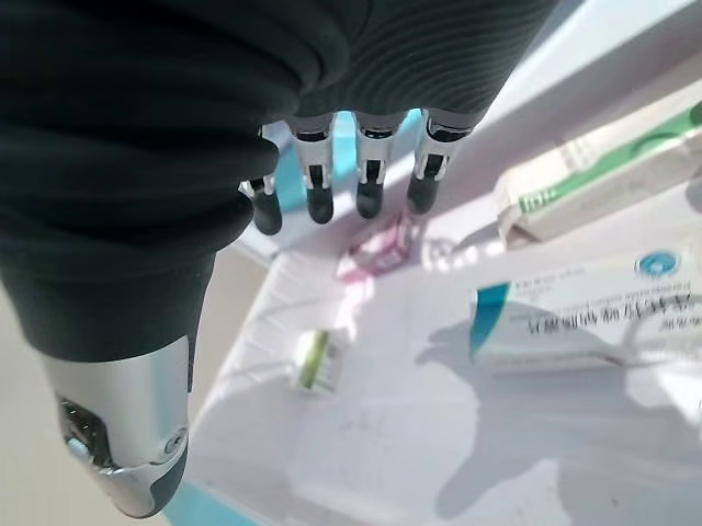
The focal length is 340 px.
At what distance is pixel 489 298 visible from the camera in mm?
220

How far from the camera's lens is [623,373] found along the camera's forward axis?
0.553ft

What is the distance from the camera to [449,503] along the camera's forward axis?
0.199 meters

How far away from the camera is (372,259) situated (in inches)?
14.32

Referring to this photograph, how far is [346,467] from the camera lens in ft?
0.874

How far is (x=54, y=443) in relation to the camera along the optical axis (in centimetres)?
43.8

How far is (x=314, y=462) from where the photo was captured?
0.961 feet

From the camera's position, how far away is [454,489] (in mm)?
201
